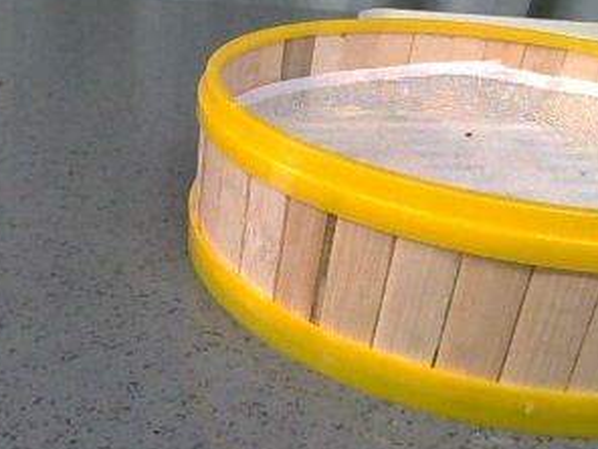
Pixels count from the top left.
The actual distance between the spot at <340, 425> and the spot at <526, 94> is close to 0.236 m.
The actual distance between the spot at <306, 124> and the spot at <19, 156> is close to 0.136 m.
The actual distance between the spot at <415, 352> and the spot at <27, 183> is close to 0.201 m.
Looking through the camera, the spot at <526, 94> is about 0.409 m away.
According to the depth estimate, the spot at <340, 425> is 0.226 m from the camera.
